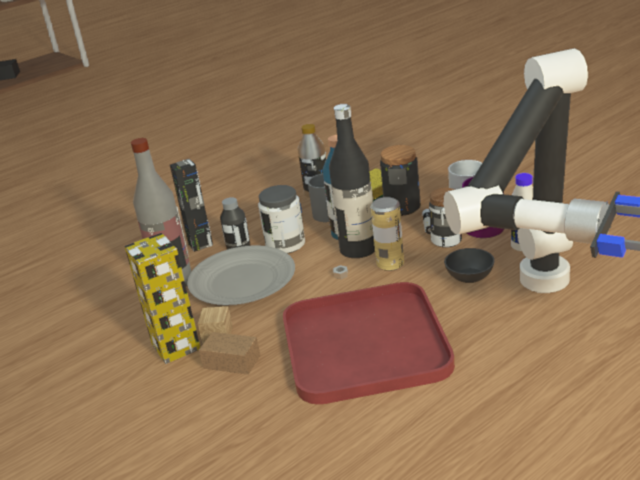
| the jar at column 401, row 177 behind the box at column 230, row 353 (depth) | 0.36 m |
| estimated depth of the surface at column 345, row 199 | 1.57 m |
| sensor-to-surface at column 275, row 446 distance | 1.21 m |
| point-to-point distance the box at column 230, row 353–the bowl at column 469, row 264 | 0.49 m |
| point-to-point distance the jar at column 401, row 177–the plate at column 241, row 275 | 0.39 m |
